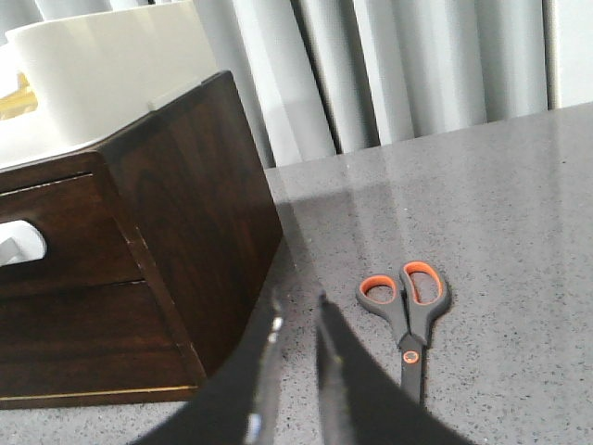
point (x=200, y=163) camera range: 382 mm
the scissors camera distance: 373 mm
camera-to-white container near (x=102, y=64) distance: 301 mm
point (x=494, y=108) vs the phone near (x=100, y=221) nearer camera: no phone in this image
